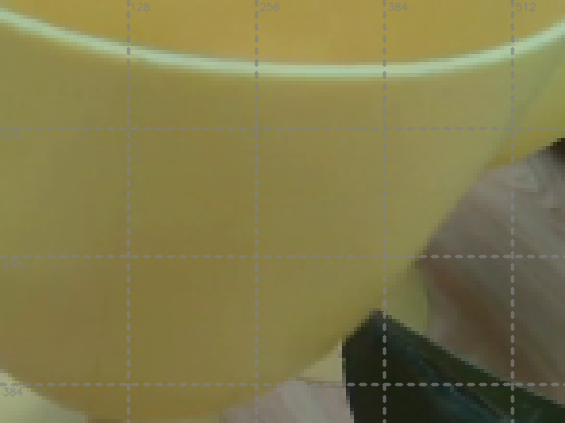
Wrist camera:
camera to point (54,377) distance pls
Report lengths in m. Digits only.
0.099
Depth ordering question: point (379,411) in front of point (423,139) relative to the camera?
No.
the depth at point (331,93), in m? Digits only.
0.060
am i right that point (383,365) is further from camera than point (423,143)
Yes.
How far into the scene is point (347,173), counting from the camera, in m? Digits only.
0.069
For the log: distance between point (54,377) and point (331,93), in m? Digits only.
0.060
